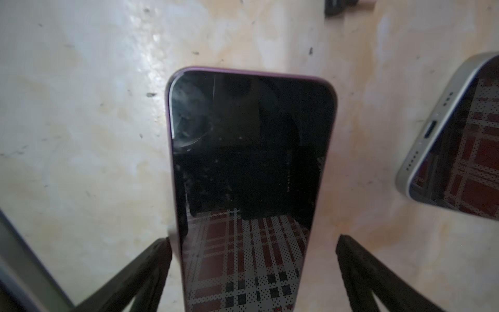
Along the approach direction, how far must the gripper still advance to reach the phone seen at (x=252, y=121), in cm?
approx. 1.6 centimetres
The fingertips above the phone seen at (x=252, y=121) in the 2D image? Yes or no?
no
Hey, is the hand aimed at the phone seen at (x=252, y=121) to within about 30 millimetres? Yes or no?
no
